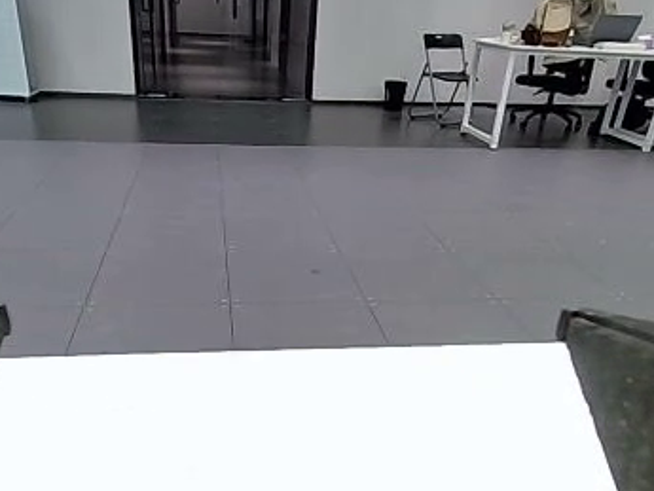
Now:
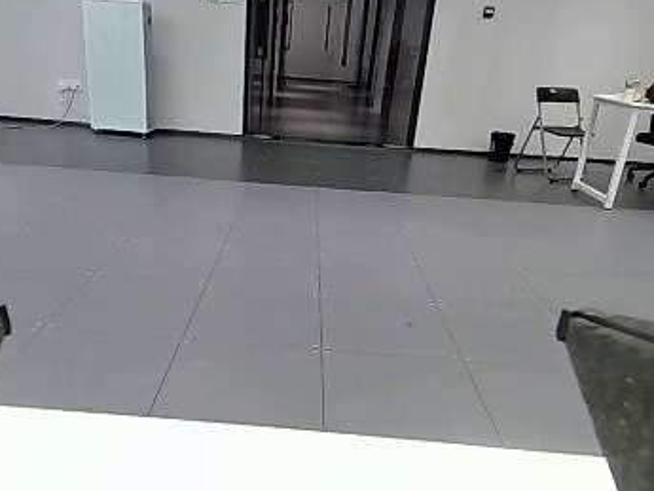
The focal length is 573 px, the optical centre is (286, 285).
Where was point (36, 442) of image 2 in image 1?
out of view
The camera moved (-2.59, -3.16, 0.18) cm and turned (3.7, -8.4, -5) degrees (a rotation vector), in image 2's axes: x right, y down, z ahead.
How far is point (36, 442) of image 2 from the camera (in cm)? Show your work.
Match in image 1: out of view, so can't triangulate
Estimated depth ≈ 38.9 cm
